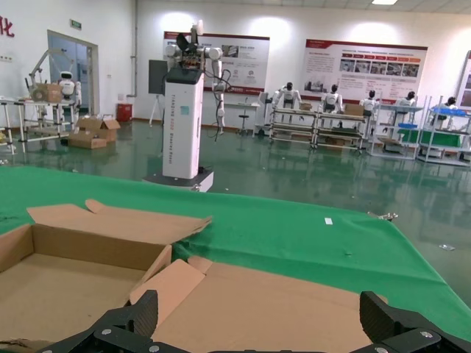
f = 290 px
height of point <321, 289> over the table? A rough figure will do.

Its height is 0 mm.

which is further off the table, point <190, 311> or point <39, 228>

It's point <39, 228>.

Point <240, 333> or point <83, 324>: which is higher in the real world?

Point <240, 333> is higher.

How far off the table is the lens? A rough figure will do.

The camera is at 282 mm.

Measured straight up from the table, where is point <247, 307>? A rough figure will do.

It's 16 mm up.

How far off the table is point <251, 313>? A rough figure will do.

Its height is 18 mm.

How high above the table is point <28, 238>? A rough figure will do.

Its height is 32 mm.

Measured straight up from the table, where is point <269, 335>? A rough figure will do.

It's 24 mm up.

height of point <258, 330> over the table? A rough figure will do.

Its height is 22 mm.

